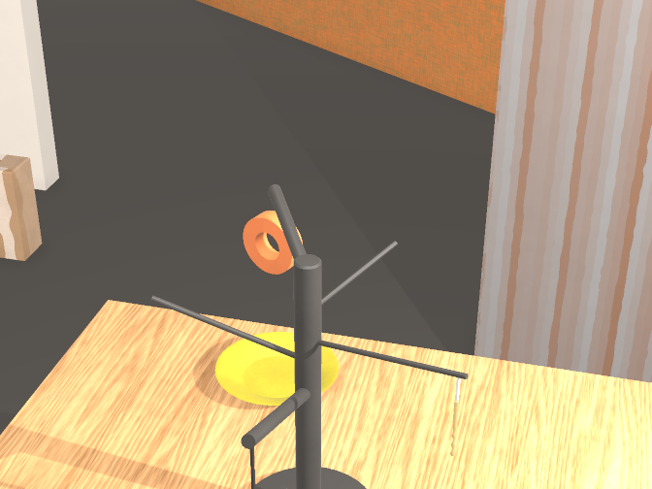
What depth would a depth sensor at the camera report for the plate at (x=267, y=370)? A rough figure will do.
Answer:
Approx. 5 feet
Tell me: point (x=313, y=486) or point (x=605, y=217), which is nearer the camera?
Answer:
Point (x=313, y=486)
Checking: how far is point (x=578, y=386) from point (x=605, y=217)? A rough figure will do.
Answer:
Approx. 3 feet
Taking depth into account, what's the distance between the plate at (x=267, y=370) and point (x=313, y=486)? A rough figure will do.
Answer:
Approx. 1 foot
